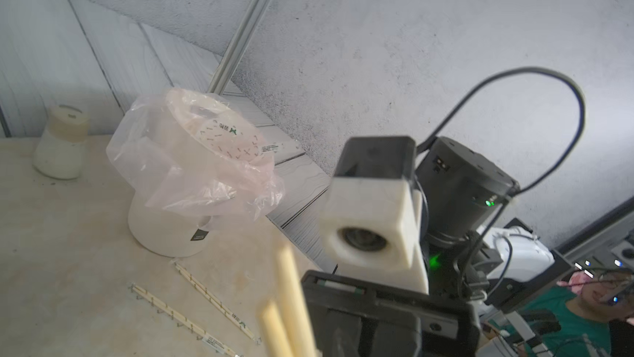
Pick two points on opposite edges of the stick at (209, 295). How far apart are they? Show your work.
Physical span ~ 21.2 cm
Edge pixels: (175, 264), (260, 342)
Span in pixels = sqrt((260 - 175)**2 + (342 - 264)**2) = 115 px
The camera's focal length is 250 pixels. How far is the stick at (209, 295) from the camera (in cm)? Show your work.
Depth = focal length * physical span / span in pixels = 250 * 21.2 / 115 = 46.1 cm
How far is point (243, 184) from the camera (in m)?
0.387
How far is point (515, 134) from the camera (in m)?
0.590
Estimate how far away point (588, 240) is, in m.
0.587
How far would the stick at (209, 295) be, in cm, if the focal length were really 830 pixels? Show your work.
Depth = focal length * physical span / span in pixels = 830 * 21.2 / 115 = 153.0 cm
